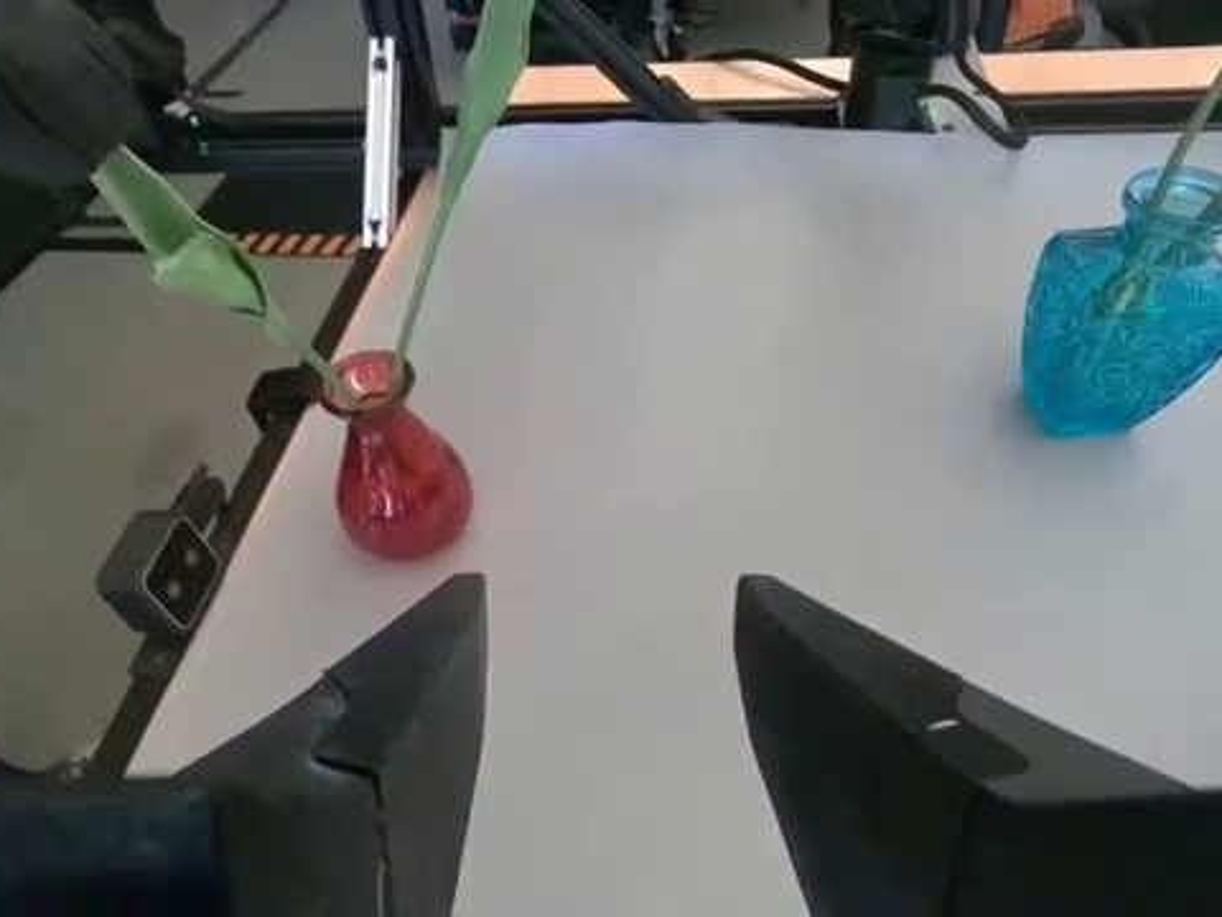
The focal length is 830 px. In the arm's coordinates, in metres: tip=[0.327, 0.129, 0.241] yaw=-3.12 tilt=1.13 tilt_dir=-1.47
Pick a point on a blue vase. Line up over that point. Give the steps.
Blue vase: at (1139, 301)
Where the gripper would land: below the picture
Gap right in the picture ~ 0.233 m
Gap up in the picture ~ 0.242 m
Picture right, in the arm's axes = (cos(yaw), sin(yaw)) = (cos(-3.12), sin(-3.12)) = (-1.000, -0.022)
Picture up, in the arm's axes = (-sin(yaw), cos(yaw)) = (0.022, -1.000)
Move = gap right * picture right + gap up * picture up = 0.233 * (-1.000, -0.022) + 0.242 * (0.022, -1.000) = (-0.228, -0.247) m
New position = tip + move = (0.327, 0.129) + (-0.228, -0.247) = (0.099, -0.118) m
Length of the move = sqrt((-0.228)**2 + (-0.247)**2) = 0.336 m
Lined up before the move (within 0.02 m)? 0.336 >= 0.02, so no
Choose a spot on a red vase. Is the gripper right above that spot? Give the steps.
Red vase: at (400, 477)
Where the gripper would land: below the picture
Gap right in the picture ~ -0.108 m
Gap up in the picture ~ 0.207 m
Picture right, in the arm's axes = (cos(yaw), sin(yaw)) = (cos(-3.12), sin(-3.12)) = (-1.000, -0.022)
Picture up, in the arm's axes = (-sin(yaw), cos(yaw)) = (0.022, -1.000)
Move = gap right * picture right + gap up * picture up = -0.108 * (-1.000, -0.022) + 0.207 * (0.022, -1.000) = (0.113, -0.205) m
New position = tip + move = (0.327, 0.129) + (0.113, -0.205) = (0.440, -0.076) m
Length of the move = sqrt(0.113**2 + (-0.205)**2) = 0.234 m
Lined up (within 0.02 m)? 0.234 >= 0.02, so no
